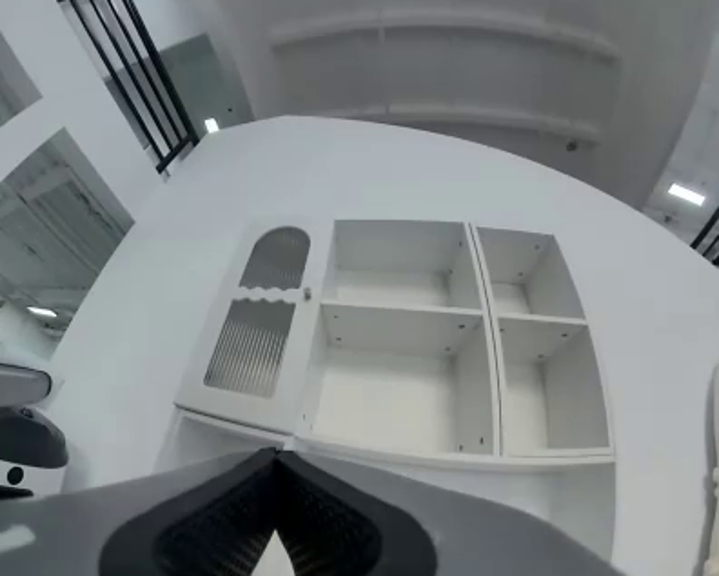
(1) what is distance of the point at column 291, row 198 to the camera
Round it.
Solution: 134 centimetres from the camera.
(2) Which one is closer up, the point at column 284, row 91 or the point at column 135, row 331?
Solution: Pretty sure it's the point at column 135, row 331.
(3) Which is the more distant of the point at column 258, row 429 and the point at column 89, row 358?
Solution: The point at column 89, row 358, I'd say.
(4) Along the viewing direction, how far away is the point at column 329, row 266? Round it.
Solution: I'd say 75 centimetres.
(5) Distance of the point at column 434, row 97 from camera < 700 centimetres? (Y/N)
Solution: Y
(6) Length of the straight line joining the point at column 329, row 266 and the point at column 284, row 91? Round it.
Solution: 421 centimetres
(7) What's the length of the vector from the point at column 135, row 331 to the point at column 258, row 429? Round it.
Solution: It's about 85 centimetres.
